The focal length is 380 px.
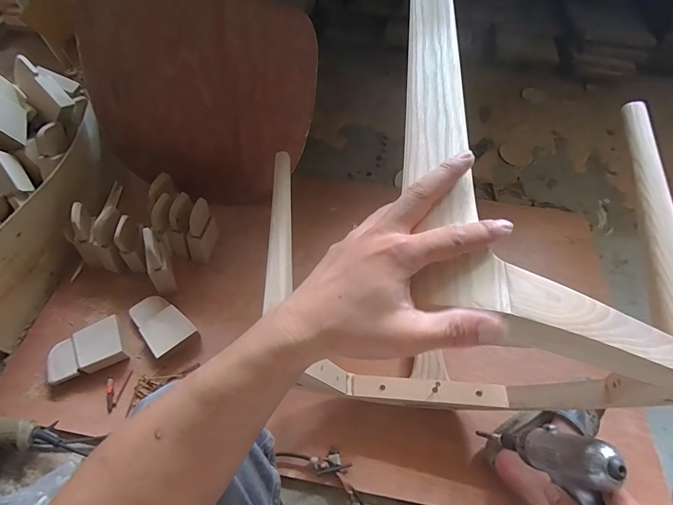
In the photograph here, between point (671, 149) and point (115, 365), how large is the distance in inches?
67.42

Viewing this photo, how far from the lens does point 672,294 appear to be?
1.658 ft

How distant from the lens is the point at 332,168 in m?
1.116

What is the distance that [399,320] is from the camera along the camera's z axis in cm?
23.8

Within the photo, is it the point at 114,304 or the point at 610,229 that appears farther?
the point at 610,229

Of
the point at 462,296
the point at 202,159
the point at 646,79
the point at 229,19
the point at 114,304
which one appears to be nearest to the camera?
the point at 462,296

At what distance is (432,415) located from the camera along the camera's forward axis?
2.473 feet

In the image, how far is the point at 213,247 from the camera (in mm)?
915

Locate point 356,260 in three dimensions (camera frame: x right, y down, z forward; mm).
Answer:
(13, 5, 251)

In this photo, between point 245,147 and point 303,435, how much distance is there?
25.15 inches

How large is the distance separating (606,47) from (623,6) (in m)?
0.129

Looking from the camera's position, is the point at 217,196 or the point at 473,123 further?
the point at 473,123

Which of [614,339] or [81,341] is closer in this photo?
[614,339]

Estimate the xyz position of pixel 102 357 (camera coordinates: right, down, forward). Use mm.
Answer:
(-464, 206, 734)

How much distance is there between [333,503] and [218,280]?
0.499 metres

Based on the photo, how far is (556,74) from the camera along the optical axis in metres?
1.417

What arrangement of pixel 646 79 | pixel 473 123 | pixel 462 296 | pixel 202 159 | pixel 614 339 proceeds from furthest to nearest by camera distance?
pixel 646 79, pixel 473 123, pixel 202 159, pixel 614 339, pixel 462 296

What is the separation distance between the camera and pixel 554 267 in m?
0.951

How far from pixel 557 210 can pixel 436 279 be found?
0.986 metres

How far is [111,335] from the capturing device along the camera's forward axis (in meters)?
0.752

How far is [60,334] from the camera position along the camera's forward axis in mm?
791

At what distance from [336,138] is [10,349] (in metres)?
0.980

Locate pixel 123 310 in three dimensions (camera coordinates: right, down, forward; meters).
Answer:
(-0.474, 0.127, 0.826)
